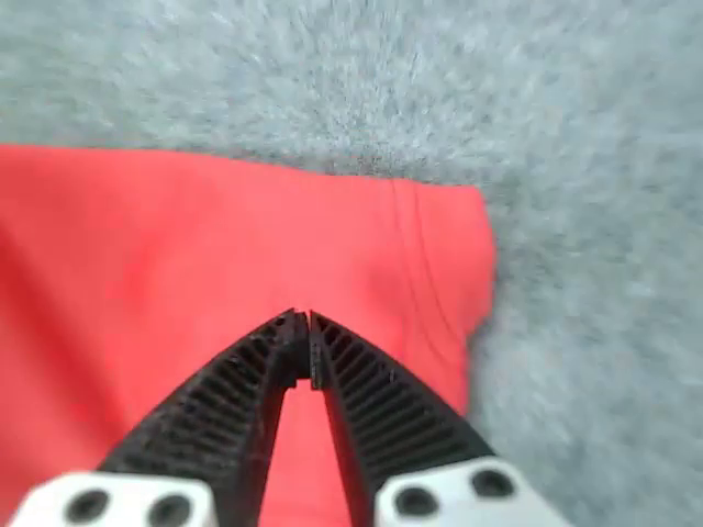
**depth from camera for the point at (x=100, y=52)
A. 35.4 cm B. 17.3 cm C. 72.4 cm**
B

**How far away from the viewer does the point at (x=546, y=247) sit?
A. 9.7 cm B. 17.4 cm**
B

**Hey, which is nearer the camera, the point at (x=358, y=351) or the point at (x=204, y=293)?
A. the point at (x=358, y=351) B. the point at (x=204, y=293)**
A

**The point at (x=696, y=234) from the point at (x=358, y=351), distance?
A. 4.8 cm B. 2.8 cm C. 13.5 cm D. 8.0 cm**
C

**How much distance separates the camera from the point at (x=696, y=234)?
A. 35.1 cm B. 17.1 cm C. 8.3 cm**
B

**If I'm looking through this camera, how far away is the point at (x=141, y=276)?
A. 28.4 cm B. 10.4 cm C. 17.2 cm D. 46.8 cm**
C

